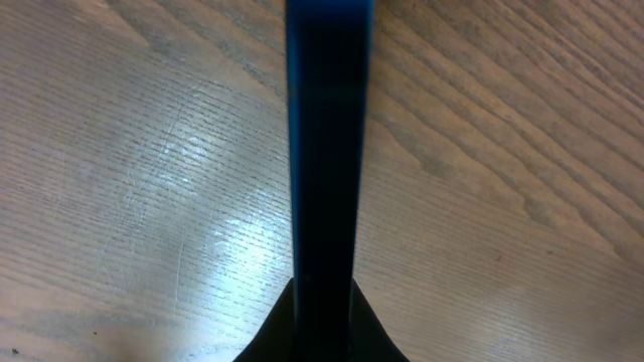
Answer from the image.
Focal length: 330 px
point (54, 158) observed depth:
7.1 inches
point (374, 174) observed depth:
7.9 inches
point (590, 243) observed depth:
9.4 inches
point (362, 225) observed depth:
8.5 inches
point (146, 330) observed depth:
9.5 inches
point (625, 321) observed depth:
10.9 inches
